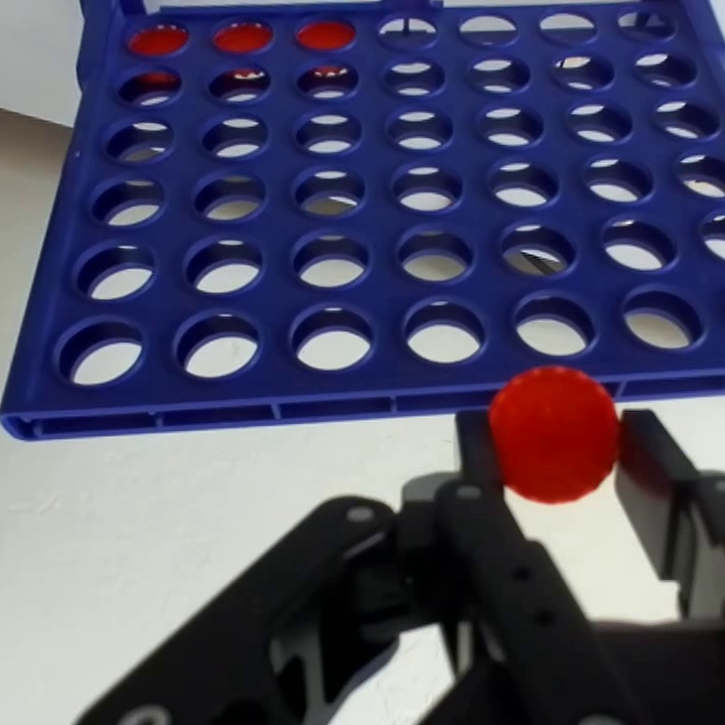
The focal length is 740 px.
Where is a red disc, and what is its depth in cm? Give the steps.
Pixel: (554, 421)
Edges: (541, 368), (572, 499)
Size in the image = √((572 − 541)² + (499 − 368)²) = 135 px
Actual size ≈ 3.1 cm
Depth = focal length × actual size / size in the image = 740 × 3.1 / 135 = 17.0 cm
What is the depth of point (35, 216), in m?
0.431
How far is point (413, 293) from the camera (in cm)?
23.6
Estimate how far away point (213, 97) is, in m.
0.286
